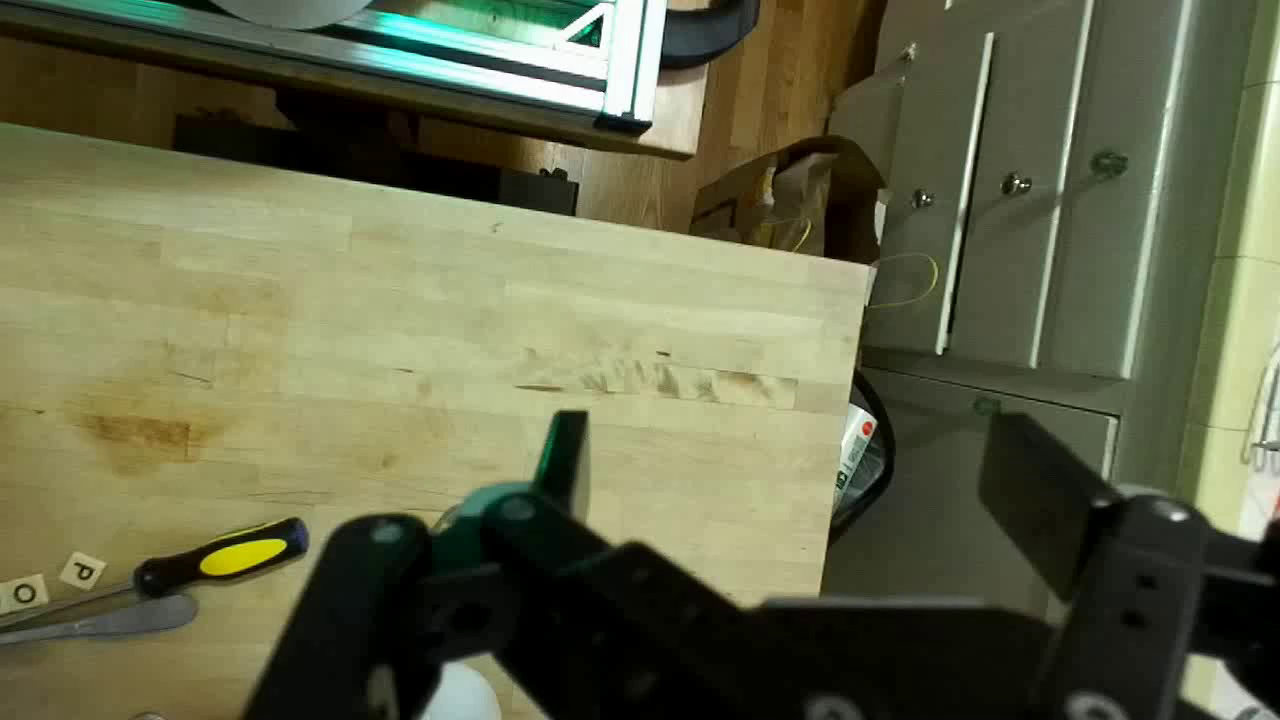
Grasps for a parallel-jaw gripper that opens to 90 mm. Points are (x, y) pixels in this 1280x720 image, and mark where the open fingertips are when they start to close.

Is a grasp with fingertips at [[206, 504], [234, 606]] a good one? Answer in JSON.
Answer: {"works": true}

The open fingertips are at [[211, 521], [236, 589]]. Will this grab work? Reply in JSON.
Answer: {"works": true}

